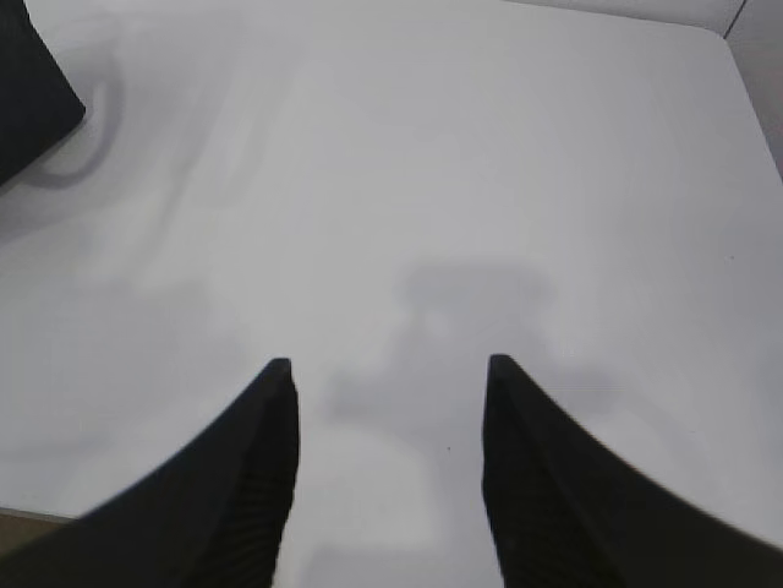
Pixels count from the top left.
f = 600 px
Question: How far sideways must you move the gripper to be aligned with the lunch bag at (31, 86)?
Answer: To line the gripper up with the lunch bag at (31, 86), it needs to move 25.5cm to the left.

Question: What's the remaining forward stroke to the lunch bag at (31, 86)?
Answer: The gripper's remaining advance to be level with the lunch bag at (31, 86) is 36.9cm.

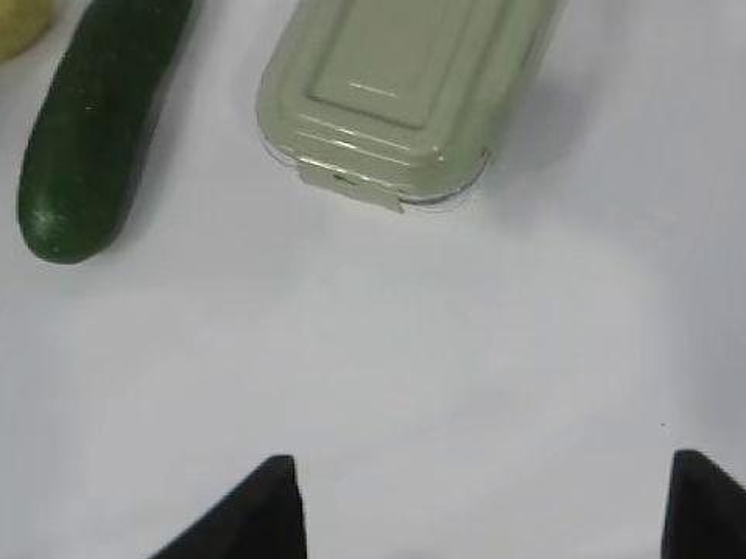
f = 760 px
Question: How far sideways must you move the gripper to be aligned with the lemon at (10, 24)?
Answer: To line the gripper up with the lemon at (10, 24), it needs to move 22.8cm to the left.

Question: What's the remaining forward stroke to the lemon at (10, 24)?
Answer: The gripper's remaining advance to be level with the lemon at (10, 24) is 32.2cm.

